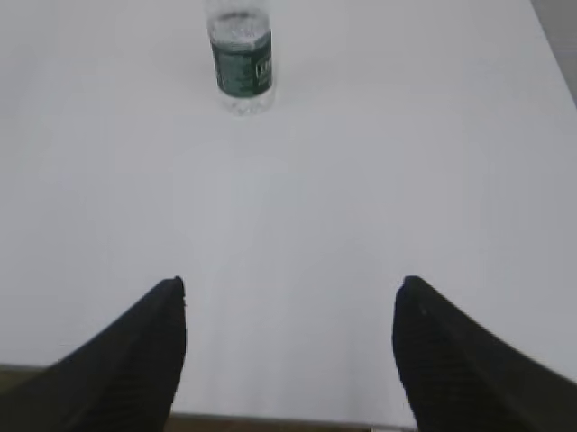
sensor-to-spot at pixel (453, 94) distance: 19.7 in
bottle position in the image: (241, 58)
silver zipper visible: NO
range to the spot at pixel (346, 212): 16.0 in
